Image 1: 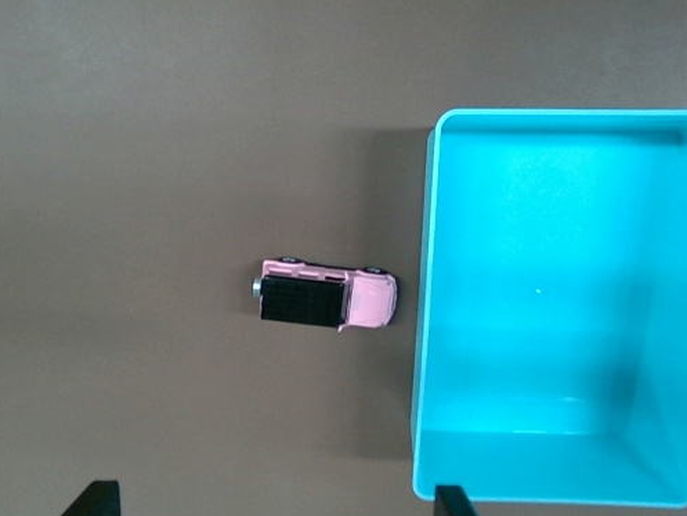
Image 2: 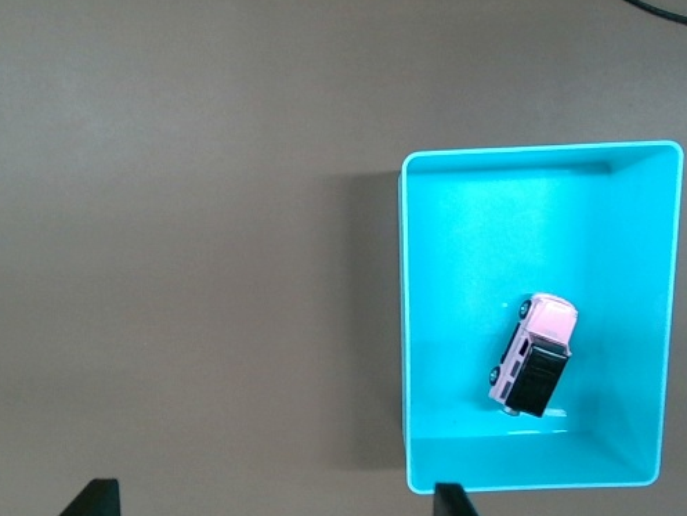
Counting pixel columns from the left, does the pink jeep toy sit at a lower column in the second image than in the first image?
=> No.
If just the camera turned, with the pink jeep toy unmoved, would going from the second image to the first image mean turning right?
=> Yes.
